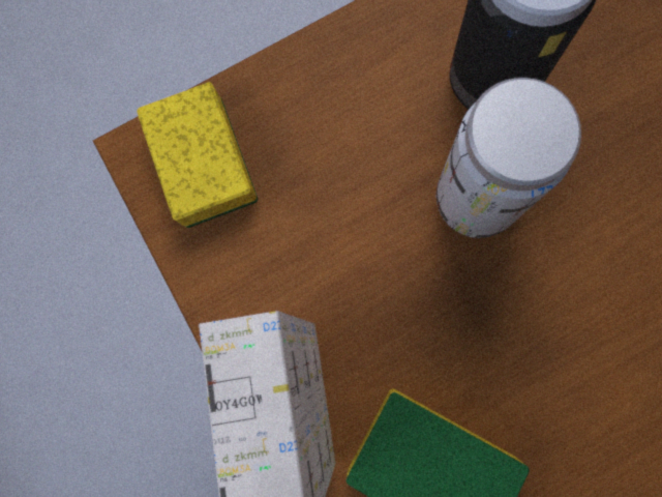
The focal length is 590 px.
sensor-to-box seen at column 267, row 406 distance:
265 millimetres.
the sponge seen at column 197, row 155 farther than the jar seen at column 507, row 155 by:
133 millimetres.
Euclidean distance the jar seen at column 507, row 155 to the sponge seen at column 197, row 155:
232 millimetres.
z offset the surface at column 421, row 448 from the surface at column 485, row 116:
81 millimetres.
the surface at column 173, row 211 vs the surface at column 38, row 95 closest:
The surface at column 173, row 211.
point-to-point distance the box seen at column 267, row 406–the surface at column 38, row 95:
1304 millimetres.
